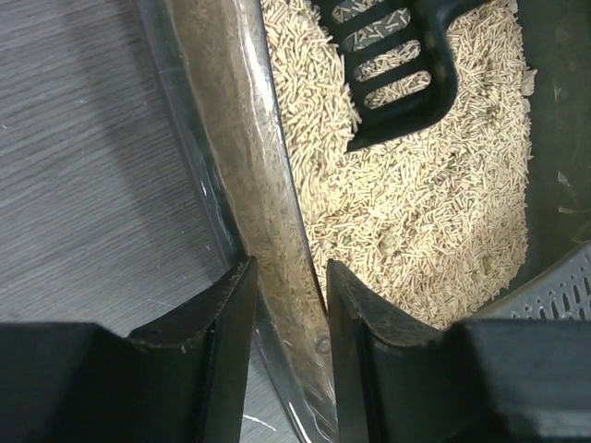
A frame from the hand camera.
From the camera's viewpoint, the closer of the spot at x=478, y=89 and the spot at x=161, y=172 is the spot at x=161, y=172.
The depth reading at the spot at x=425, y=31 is 159 mm.
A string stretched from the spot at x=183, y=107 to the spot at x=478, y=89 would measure 208 mm.
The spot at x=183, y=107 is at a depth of 124 mm.
